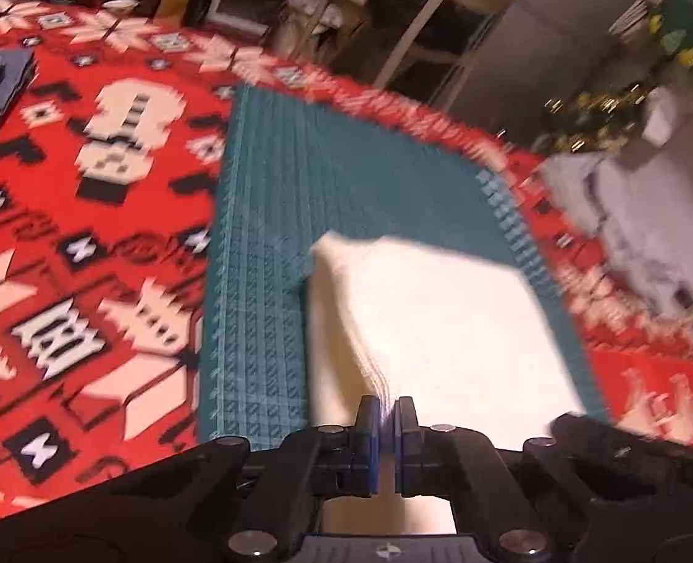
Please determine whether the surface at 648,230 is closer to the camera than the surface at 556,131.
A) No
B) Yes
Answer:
B
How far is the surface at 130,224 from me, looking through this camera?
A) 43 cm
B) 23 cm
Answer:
B
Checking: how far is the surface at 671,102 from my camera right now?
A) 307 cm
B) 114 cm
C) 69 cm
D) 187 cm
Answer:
B
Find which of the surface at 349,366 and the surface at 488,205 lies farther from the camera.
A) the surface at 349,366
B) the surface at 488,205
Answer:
B
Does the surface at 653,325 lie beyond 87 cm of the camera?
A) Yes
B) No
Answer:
B
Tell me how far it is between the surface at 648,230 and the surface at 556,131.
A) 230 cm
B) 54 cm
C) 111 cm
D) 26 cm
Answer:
C
